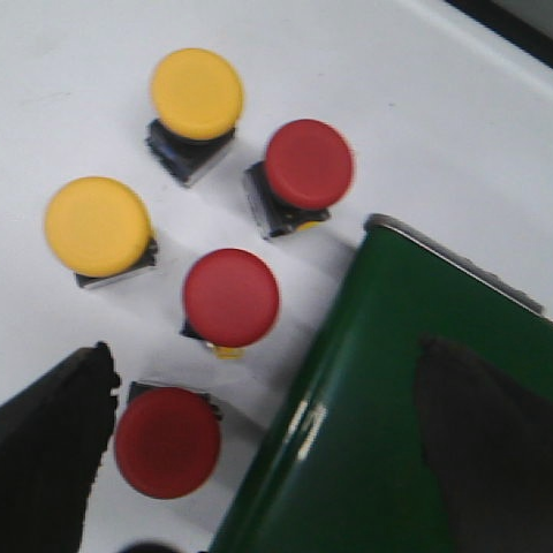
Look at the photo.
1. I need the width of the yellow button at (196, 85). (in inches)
Around 1.4 in, I'd say.
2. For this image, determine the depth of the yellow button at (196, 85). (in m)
Close to 0.229 m.
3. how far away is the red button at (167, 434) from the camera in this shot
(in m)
I'd estimate 0.204 m.
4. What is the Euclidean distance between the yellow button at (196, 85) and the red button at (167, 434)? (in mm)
Somewhere around 135 mm.
